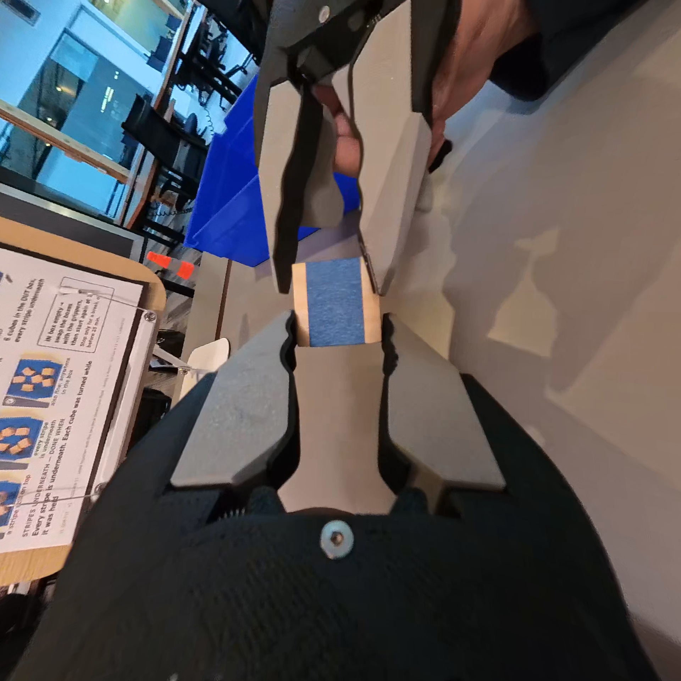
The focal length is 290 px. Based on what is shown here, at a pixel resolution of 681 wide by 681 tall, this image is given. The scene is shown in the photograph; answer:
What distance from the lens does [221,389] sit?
0.09 meters

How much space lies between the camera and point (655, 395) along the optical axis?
0.13 m

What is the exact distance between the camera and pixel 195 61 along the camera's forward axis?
11.340 feet

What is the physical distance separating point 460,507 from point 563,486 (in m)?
0.02

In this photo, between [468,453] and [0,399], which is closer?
[468,453]

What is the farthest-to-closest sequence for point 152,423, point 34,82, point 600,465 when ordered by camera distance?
1. point 34,82
2. point 152,423
3. point 600,465

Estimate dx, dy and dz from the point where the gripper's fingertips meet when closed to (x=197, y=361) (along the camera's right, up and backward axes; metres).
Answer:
(-0.261, -0.052, -0.370)

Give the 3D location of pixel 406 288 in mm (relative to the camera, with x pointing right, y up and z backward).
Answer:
(57, 45, -246)

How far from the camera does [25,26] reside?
445.3cm

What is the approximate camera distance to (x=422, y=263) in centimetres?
24.1

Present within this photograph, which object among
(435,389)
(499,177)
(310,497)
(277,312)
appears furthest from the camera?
(277,312)

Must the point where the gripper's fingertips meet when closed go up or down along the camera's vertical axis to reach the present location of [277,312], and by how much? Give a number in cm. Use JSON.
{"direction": "up", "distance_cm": 2.3}

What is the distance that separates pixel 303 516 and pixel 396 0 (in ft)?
0.55

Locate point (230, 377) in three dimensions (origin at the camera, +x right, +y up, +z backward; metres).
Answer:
(-0.035, -0.012, -0.091)

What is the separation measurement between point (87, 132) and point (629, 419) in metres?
7.29

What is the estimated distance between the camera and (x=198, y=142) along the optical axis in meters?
2.74

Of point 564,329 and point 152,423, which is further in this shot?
point 152,423

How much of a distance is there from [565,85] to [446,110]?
94mm

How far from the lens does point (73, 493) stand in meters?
0.29

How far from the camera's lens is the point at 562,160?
0.19 meters

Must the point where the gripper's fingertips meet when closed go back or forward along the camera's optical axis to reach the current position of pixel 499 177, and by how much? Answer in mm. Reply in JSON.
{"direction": "forward", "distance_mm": 60}

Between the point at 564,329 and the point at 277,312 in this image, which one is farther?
the point at 277,312

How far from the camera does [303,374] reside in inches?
12.28

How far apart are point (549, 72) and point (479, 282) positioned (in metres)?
0.14

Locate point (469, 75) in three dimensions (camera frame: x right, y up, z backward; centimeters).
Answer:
(7.4, 15.2, -16.4)

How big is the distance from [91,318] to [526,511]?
428 millimetres

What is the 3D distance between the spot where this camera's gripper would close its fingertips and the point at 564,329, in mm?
128
